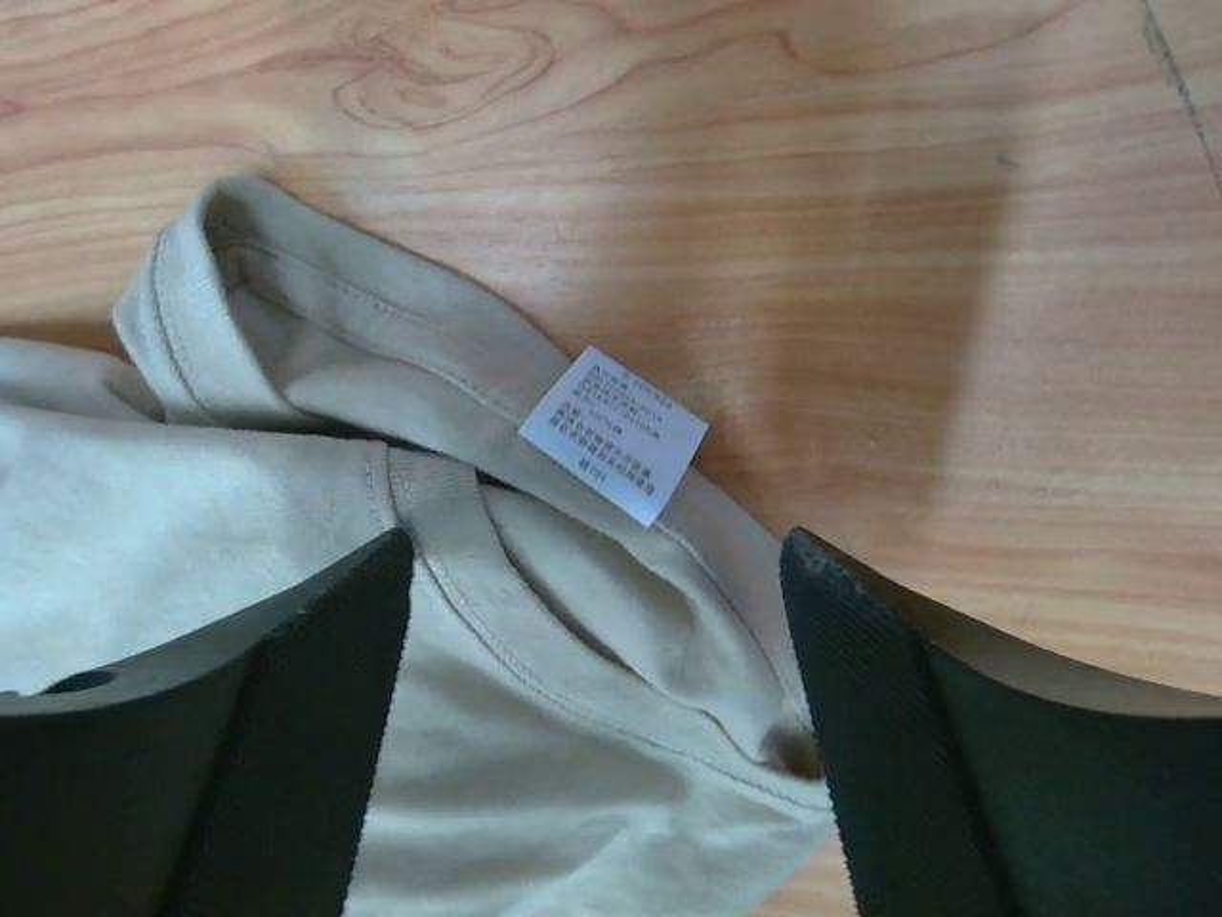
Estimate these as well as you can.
(1) Give your best guess for how wide the white label at column 604, row 421 is. [millimeters] Leave out the unit.
Solution: 30
(2) If I'm looking through this camera, how far away is the cloth at column 600, row 746? [millimeters] Leave out the unit.
Solution: 179
